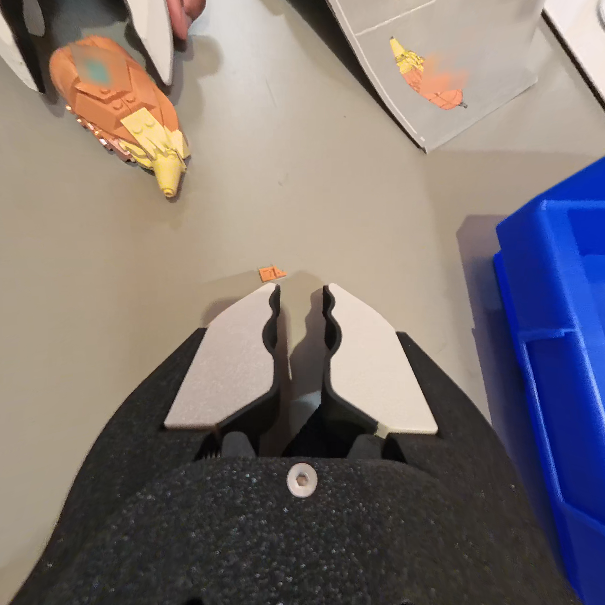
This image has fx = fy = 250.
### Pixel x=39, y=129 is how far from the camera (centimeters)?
16 centimeters.

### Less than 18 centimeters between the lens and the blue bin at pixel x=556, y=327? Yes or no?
yes

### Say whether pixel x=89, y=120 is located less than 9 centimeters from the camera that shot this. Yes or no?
no

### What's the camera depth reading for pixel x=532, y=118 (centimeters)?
I'd say 20 centimeters.

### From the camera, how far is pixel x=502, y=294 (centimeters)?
It's about 16 centimeters away.

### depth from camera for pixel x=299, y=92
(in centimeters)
About 19 centimeters.

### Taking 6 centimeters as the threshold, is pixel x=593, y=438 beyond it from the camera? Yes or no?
yes

